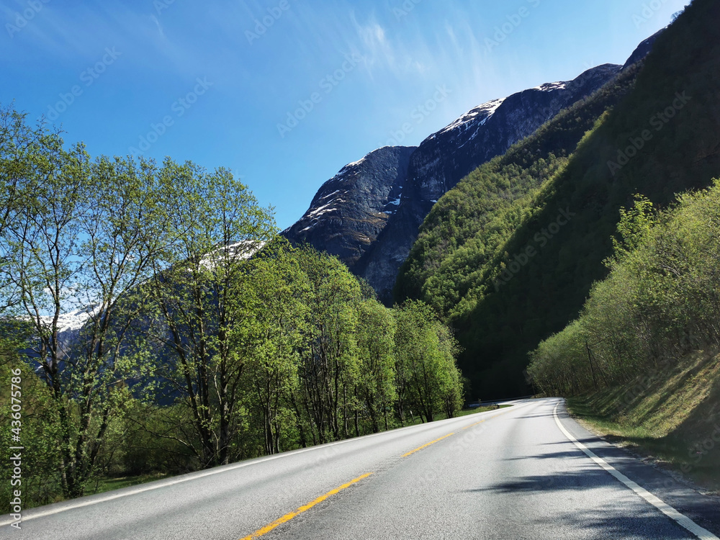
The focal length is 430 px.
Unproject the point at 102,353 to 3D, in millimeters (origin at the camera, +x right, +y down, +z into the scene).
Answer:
(-8389, 2734, 14023)

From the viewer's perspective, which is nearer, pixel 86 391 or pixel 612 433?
pixel 86 391

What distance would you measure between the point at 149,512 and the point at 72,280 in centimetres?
1063

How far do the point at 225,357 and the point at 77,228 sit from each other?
7.09m

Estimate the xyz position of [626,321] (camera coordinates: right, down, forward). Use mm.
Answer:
(22707, 4382, 36625)

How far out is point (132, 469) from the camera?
53.9 metres

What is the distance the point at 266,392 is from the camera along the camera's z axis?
2816 centimetres

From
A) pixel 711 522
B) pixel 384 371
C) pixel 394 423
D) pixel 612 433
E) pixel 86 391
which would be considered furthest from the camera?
pixel 394 423

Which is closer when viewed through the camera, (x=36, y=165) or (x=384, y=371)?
(x=36, y=165)

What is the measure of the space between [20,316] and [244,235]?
29.4ft

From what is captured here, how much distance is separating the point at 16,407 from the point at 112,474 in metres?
54.0

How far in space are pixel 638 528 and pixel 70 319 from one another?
15.5 m

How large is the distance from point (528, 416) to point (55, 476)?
2607 cm

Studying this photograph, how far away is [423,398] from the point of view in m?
52.2

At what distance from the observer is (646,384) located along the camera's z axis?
29.8m

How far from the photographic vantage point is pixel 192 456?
1271 inches

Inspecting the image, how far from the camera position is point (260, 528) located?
15.6ft

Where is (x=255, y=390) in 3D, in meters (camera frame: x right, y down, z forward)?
(-6.90, 7.99, 28.52)

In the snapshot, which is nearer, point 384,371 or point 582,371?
point 384,371

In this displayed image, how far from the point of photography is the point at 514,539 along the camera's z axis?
13.5ft

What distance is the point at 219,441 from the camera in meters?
17.4

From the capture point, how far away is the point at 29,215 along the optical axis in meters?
13.7

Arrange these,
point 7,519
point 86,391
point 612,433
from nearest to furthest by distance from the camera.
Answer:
point 7,519
point 86,391
point 612,433
